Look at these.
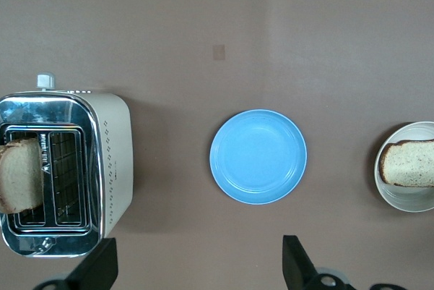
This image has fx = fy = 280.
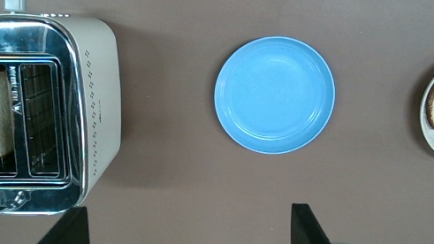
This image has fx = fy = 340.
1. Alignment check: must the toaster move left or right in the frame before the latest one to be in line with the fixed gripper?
right
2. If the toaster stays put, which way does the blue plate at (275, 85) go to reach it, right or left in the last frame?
left
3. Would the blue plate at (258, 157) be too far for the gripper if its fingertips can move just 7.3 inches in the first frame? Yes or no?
yes
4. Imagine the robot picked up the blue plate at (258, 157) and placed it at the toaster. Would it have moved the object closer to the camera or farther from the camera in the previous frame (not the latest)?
closer
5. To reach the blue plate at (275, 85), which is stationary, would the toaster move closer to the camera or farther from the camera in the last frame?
farther
